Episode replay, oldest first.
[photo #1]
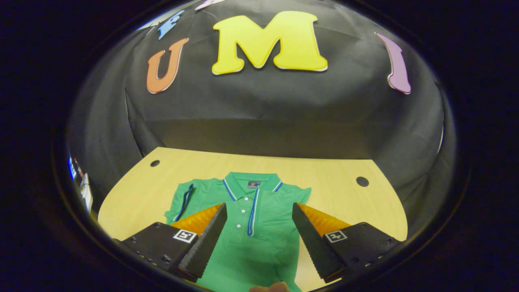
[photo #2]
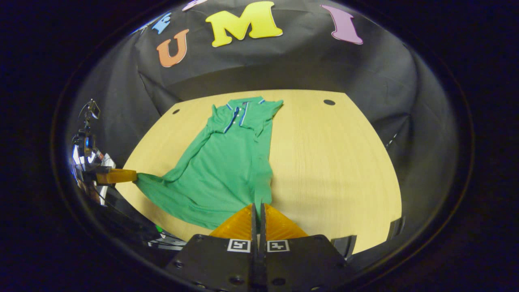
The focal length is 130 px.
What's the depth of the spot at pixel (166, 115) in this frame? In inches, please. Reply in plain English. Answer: That's 25.2 inches.
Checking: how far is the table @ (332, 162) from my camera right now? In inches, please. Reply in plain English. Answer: 11.5 inches.
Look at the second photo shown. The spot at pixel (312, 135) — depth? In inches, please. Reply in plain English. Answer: It's about 14.3 inches away.
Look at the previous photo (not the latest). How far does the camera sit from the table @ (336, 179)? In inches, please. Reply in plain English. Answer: It's roughly 14.5 inches from the lens.
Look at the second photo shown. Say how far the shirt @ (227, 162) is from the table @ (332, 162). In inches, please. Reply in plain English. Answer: Around 10.8 inches.
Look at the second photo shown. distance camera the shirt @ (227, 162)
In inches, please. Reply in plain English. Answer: Approximately 13.2 inches.
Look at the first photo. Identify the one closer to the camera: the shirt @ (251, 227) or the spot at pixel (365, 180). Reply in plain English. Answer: Should be the shirt @ (251, 227).
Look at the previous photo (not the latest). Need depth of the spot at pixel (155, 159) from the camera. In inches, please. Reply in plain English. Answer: Estimated at 18.7 inches.
